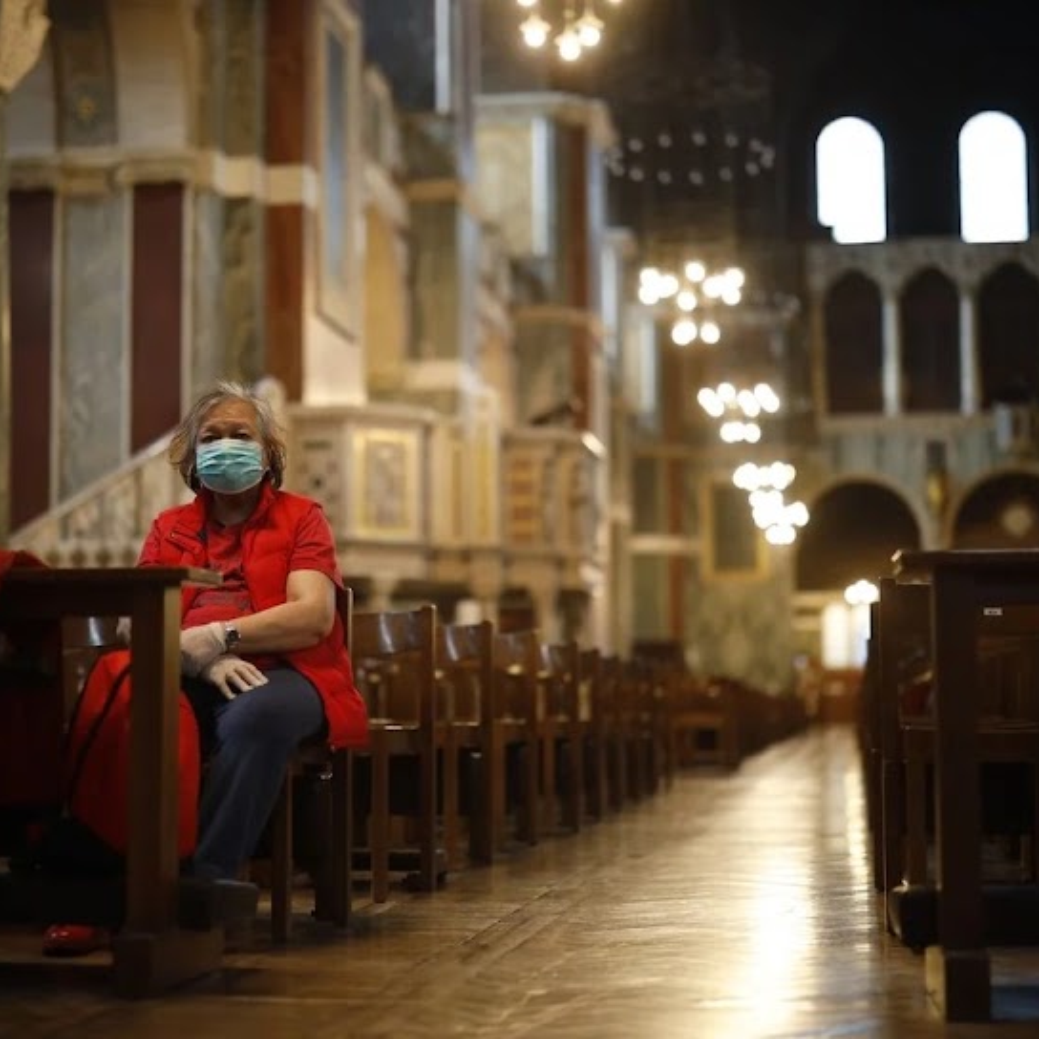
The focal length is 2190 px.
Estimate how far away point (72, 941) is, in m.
5.215
